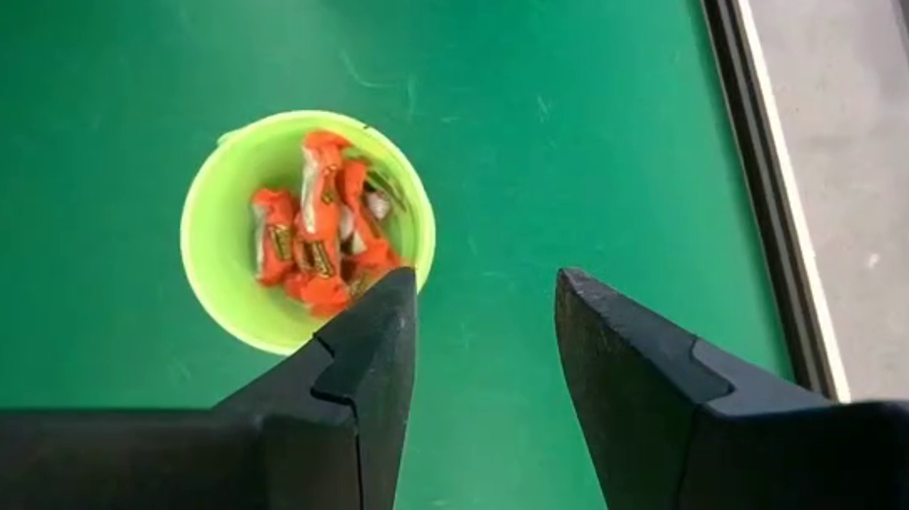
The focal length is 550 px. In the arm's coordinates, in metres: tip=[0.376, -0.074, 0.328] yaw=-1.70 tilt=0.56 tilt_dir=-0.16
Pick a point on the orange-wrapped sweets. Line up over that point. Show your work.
Orange-wrapped sweets: at (314, 227)
Going straight down, the gripper lands at: (452, 315)
Error right in the picture ≈ -0.095 m
Error up in the picture ≈ 0.056 m
Picture right, in the arm's axes = (cos(yaw), sin(yaw)) = (cos(-1.70), sin(-1.70)) = (-0.129, -0.992)
Picture up, in the arm's axes = (-sin(yaw), cos(yaw)) = (0.992, -0.129)
Move = error right × picture right + error up × picture up = -0.095 × (-0.129, -0.992) + 0.056 × (0.992, -0.129) = (0.068, 0.087) m
Target = tip + move = (0.376, -0.074) + (0.068, 0.087) = (0.444, 0.013) m
Length of the move = √(0.068² + 0.087²) = 0.110 m
Lined up to begin with (within 0.02 m)? 0.110 ≥ 0.02, so no
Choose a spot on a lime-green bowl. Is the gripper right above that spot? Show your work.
Lime-green bowl: at (225, 285)
Going straight down, the gripper lands at: (452, 315)
Error right in the picture ≈ -0.146 m
Error up in the picture ≈ 0.017 m
Picture right, in the arm's axes = (cos(yaw), sin(yaw)) = (cos(-1.70), sin(-1.70)) = (-0.129, -0.992)
Picture up, in the arm's axes = (-sin(yaw), cos(yaw)) = (0.992, -0.129)
Move = error right × picture right + error up × picture up = -0.146 × (-0.129, -0.992) + 0.017 × (0.992, -0.129) = (0.036, 0.143) m
Target = tip + move = (0.376, -0.074) + (0.036, 0.143) = (0.412, 0.069) m
Length of the move = √(0.036² + 0.143²) = 0.147 m
Lined up (within 0.02 m)? 0.147 ≥ 0.02, so no
